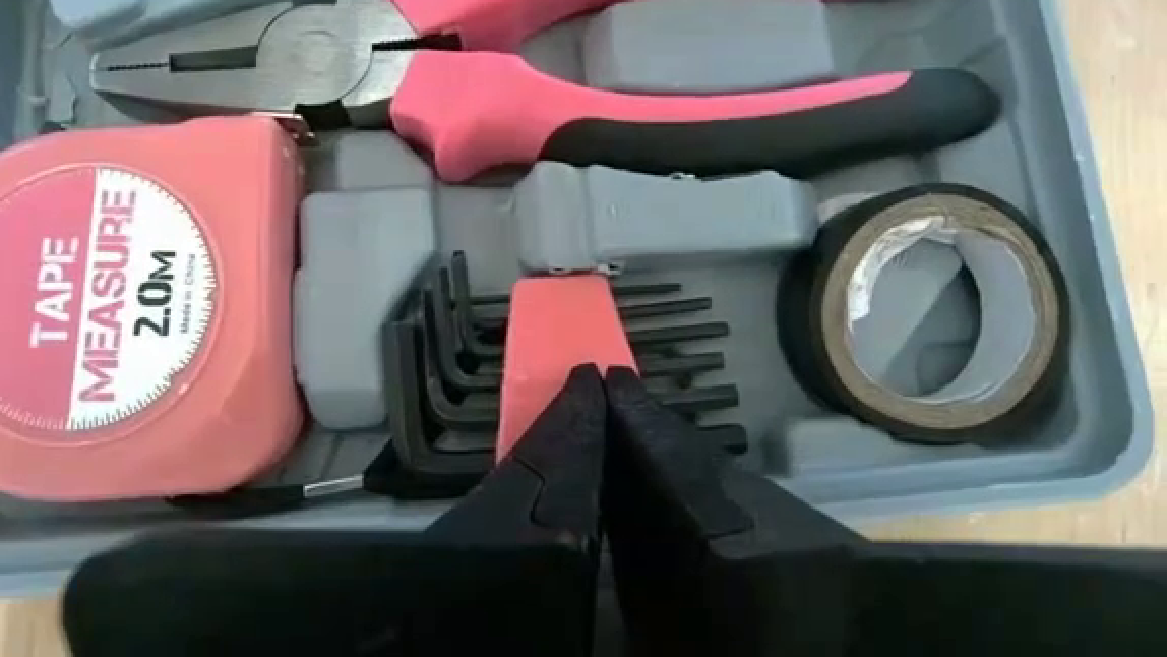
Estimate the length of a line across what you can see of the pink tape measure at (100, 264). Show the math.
Real span ~ 6.0 cm
Edge pixels: (100, 131), (100, 499)
Span in the image = 499 - 131 = 368 px
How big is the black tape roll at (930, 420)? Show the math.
Real span ~ 5.0 cm
Edge pixels: (779, 313), (1068, 313)
Span in the image = 1068 - 779 = 289 px
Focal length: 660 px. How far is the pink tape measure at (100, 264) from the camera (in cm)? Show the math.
Distance = focal length * real span / span in the image = 660 * 6.0 / 368 = 10.8 cm
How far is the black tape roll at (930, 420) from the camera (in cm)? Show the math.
Distance = focal length * real span / span in the image = 660 * 5.0 / 289 = 11.4 cm
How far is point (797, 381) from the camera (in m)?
0.12
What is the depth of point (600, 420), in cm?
8.6
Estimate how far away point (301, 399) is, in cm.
11.4
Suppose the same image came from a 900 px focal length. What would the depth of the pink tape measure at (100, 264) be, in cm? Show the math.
Distance = focal length * real span / span in the image = 900 * 6.0 / 368 = 14.7 cm
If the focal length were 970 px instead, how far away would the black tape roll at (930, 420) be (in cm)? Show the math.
Distance = focal length * real span / span in the image = 970 * 5.0 / 289 = 16.8 cm
